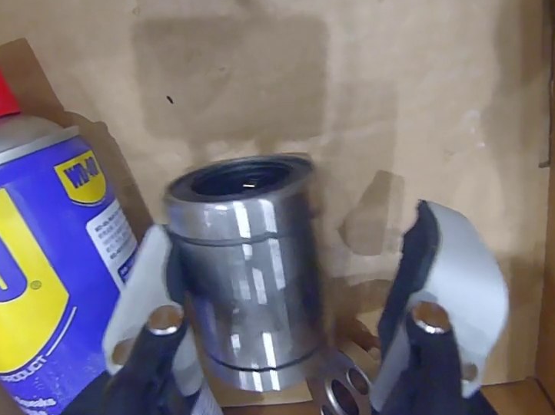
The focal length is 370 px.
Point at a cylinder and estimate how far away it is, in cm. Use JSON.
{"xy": [241, 221], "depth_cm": 9.7}
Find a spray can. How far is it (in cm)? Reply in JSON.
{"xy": [2, 209], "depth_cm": 9.7}
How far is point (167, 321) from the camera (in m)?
0.086
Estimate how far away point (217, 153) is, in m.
0.140
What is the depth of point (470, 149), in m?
0.130
